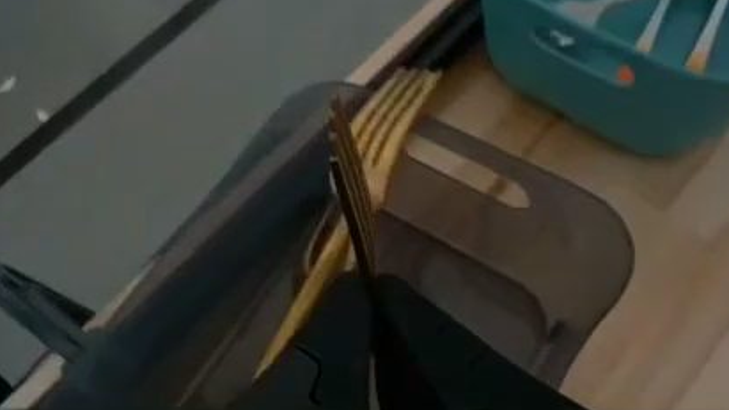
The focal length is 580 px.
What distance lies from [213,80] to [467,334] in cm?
144.2

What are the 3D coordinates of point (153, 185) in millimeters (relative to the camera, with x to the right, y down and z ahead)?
(-492, -45, 1303)

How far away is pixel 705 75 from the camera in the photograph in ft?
0.708

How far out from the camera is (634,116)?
260 millimetres

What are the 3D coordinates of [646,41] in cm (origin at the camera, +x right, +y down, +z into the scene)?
(14.8, -8.6, 31.3)

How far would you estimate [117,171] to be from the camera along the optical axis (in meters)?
1.327

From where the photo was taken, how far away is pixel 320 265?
213mm

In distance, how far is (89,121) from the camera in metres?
1.404

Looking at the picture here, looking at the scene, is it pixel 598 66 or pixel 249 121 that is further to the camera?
pixel 249 121

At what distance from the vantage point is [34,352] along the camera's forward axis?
114.4 cm

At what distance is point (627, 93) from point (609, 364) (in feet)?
0.376

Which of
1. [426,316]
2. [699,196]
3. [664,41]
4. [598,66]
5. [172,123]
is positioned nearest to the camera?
[426,316]

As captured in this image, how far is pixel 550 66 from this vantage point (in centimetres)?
27.2

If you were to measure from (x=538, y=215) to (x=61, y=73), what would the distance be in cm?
155.2

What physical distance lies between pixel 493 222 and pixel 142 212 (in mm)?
1150

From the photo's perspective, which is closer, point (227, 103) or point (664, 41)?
point (664, 41)

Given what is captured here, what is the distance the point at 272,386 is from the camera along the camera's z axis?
0.208 ft
